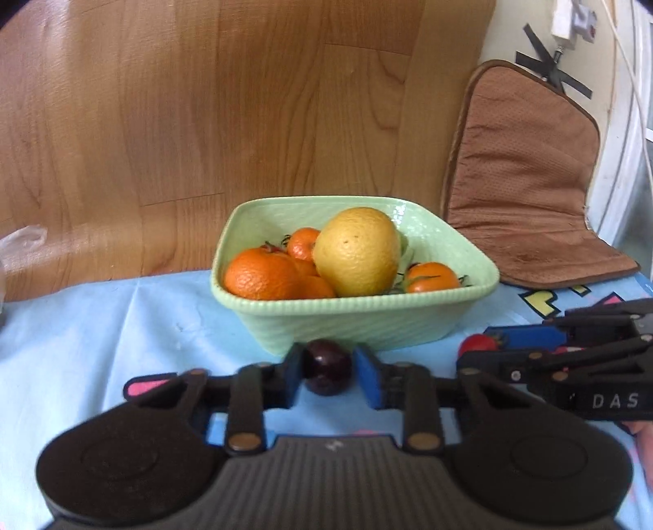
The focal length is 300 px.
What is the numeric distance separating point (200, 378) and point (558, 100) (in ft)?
1.63

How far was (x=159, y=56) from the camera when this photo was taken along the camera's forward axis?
16.5cm

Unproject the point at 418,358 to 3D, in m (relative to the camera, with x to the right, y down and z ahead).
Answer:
(0.052, 0.048, 0.178)

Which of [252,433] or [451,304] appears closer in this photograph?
[252,433]

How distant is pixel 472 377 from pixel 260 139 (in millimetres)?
253

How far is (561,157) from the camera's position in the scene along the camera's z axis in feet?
1.11

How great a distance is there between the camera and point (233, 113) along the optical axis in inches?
8.86

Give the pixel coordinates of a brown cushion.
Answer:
(526, 195)

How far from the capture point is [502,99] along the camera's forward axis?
0.27 meters

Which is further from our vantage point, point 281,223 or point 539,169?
point 539,169

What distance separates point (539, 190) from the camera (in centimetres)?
36.6

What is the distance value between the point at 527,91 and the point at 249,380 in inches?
16.48

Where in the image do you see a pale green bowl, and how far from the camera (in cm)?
[355, 326], 15.2 cm

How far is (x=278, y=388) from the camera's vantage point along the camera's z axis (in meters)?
0.10

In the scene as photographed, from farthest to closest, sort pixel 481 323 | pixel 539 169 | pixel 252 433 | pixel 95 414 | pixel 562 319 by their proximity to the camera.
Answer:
pixel 539 169 > pixel 481 323 > pixel 562 319 > pixel 95 414 > pixel 252 433

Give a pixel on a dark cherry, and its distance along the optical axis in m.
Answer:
(328, 365), 0.143 m

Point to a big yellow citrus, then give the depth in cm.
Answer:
(357, 251), 17.7 cm

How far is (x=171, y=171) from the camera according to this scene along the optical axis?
238 millimetres

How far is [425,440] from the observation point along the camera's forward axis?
59 millimetres

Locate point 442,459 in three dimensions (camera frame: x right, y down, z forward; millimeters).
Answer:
(22, 37, 52)

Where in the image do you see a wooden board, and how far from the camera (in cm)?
[244,122], 23.3 cm

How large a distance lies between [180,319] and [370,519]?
0.19 meters
